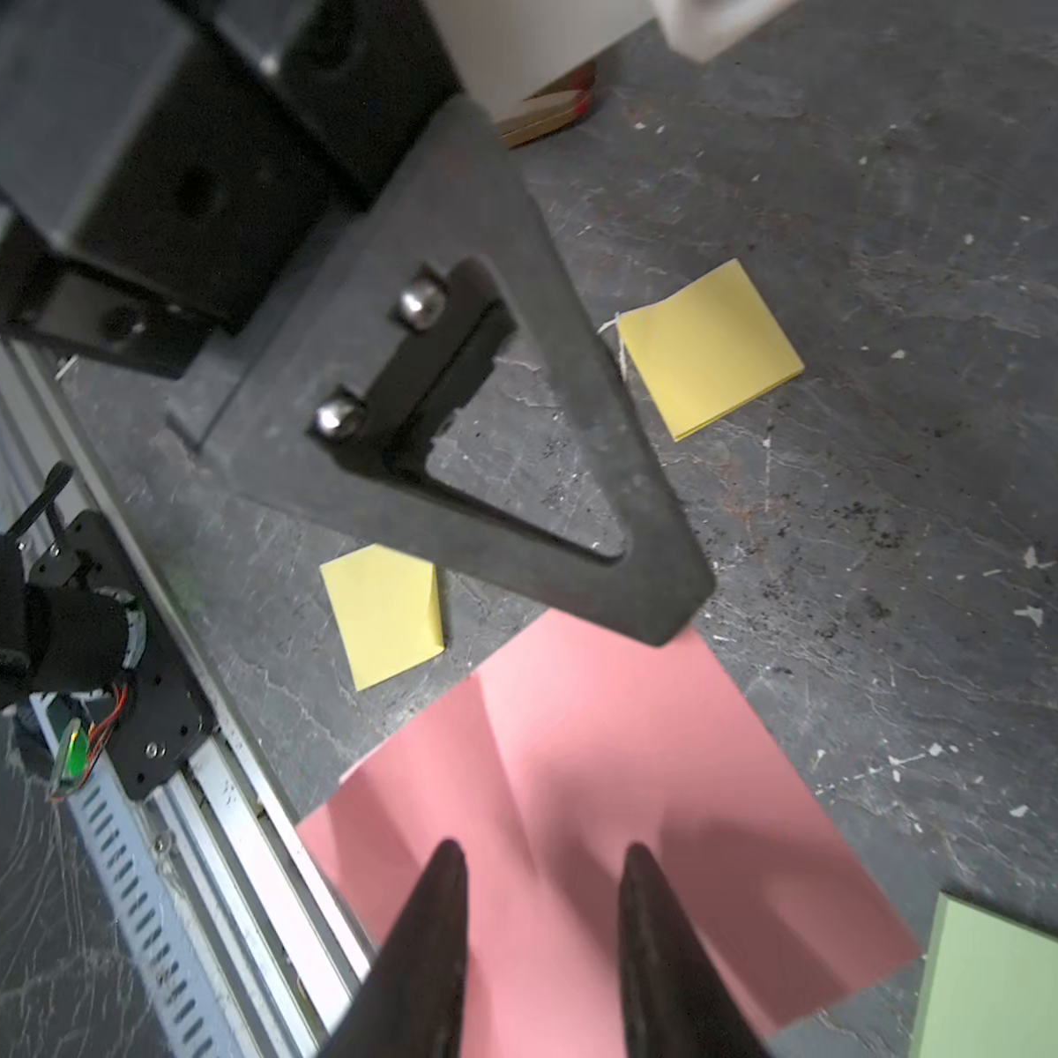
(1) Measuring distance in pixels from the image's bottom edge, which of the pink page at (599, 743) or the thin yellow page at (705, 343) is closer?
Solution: the pink page
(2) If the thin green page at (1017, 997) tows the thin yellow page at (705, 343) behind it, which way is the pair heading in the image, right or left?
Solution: right
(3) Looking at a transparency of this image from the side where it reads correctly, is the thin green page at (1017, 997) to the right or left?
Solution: right
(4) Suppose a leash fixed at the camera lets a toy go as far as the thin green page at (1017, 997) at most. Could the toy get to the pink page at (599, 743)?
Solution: yes
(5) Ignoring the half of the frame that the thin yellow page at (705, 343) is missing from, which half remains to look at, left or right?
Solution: right
